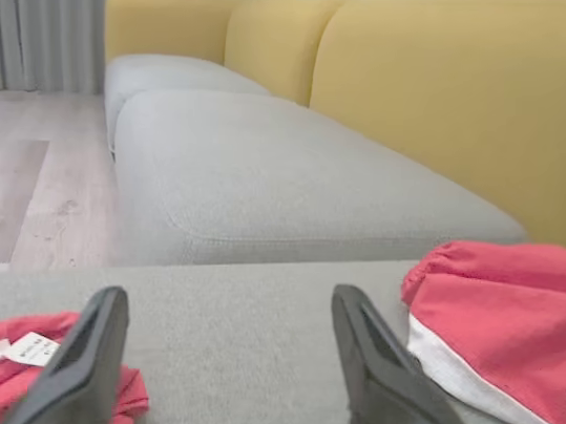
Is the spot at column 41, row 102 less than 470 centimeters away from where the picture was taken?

Yes.

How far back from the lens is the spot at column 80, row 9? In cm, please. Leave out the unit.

329

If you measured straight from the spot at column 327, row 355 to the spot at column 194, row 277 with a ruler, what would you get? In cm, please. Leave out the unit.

14

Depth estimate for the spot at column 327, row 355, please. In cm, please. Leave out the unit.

33

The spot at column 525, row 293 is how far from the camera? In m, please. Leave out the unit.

0.33

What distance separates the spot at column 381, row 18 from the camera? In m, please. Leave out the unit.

1.37

